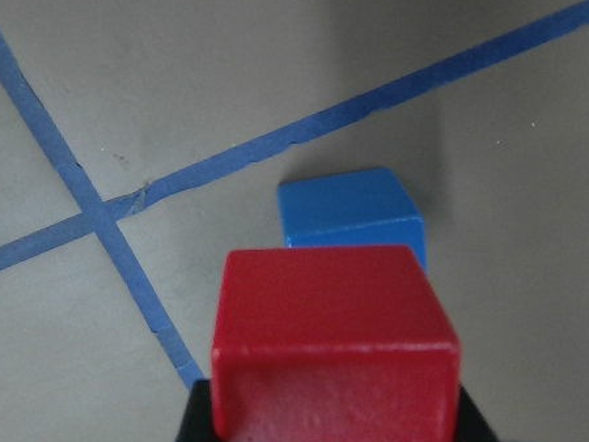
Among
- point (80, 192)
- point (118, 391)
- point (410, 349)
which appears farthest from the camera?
point (118, 391)

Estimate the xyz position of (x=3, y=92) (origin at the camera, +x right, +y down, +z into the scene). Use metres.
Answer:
(-0.111, -0.049, 0.227)

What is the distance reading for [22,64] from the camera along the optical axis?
8.79 inches

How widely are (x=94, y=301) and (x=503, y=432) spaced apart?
0.712ft

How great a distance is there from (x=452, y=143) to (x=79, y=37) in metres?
0.152

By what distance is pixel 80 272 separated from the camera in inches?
10.34

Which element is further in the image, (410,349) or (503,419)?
(503,419)

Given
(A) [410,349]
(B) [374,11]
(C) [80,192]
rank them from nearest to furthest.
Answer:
1. (A) [410,349]
2. (B) [374,11]
3. (C) [80,192]

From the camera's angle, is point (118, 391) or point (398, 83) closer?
point (398, 83)

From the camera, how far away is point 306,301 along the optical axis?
5.33 inches

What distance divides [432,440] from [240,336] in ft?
0.145

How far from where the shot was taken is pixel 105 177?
0.245m

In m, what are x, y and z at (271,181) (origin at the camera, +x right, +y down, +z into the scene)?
(-0.010, -0.017, 0.252)

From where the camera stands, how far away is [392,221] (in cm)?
21.0

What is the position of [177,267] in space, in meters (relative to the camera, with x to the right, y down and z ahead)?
(-0.051, 0.020, 0.265)

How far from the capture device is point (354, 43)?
231mm

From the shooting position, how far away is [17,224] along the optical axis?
0.822ft

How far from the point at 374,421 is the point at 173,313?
0.549ft

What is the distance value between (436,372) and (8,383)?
0.235 m

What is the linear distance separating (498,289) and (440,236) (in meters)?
0.042

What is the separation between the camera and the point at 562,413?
322 mm

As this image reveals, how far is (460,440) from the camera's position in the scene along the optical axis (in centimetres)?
12.9

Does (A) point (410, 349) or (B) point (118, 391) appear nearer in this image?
(A) point (410, 349)
